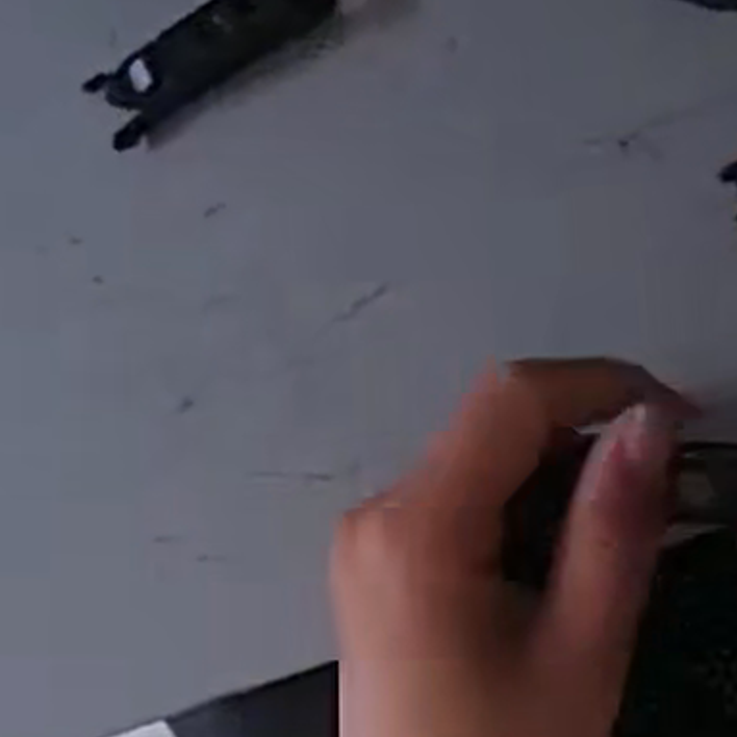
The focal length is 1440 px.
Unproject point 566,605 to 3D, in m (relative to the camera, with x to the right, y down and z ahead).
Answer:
(0.040, 0.048, 0.288)

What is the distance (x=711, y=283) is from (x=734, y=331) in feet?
0.043

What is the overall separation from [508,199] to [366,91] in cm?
4.5

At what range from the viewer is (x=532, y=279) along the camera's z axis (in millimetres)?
362

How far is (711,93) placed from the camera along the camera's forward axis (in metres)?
0.352

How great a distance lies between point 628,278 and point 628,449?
81 mm

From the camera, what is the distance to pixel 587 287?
36.0 centimetres

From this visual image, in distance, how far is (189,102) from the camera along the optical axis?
1.214ft

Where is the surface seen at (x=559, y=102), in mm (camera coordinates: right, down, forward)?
(48, -66, 359)

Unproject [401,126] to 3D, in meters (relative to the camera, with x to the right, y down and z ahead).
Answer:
(0.008, -0.062, 0.366)

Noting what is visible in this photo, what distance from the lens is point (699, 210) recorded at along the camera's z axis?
0.353 meters

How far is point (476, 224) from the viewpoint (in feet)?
1.194

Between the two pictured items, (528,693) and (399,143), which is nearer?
(528,693)

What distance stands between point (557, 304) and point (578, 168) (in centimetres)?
3.5

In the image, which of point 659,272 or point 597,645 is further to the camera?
point 659,272

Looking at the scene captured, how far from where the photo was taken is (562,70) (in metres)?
0.358

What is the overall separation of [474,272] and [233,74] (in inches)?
3.12

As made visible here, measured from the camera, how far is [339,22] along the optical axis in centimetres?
36.6

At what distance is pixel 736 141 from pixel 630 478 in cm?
10.7

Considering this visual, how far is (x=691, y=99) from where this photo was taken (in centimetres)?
35.3

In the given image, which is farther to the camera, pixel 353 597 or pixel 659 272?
pixel 659 272
